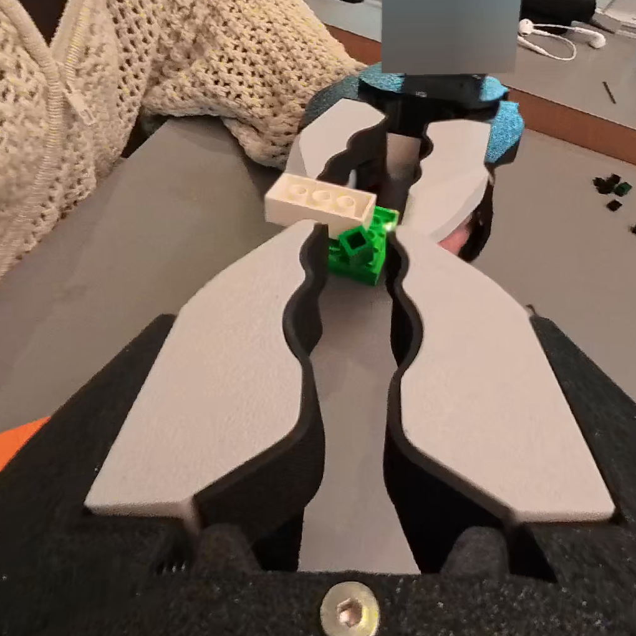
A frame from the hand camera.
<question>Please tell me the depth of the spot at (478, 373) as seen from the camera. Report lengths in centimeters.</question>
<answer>It's roughly 8 centimetres from the lens.</answer>
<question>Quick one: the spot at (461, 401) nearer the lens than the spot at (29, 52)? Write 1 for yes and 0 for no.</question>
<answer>1</answer>
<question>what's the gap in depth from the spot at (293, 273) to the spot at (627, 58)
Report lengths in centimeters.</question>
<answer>The gap is 38 centimetres.</answer>
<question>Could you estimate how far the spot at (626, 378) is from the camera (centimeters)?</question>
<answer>Around 29 centimetres.</answer>
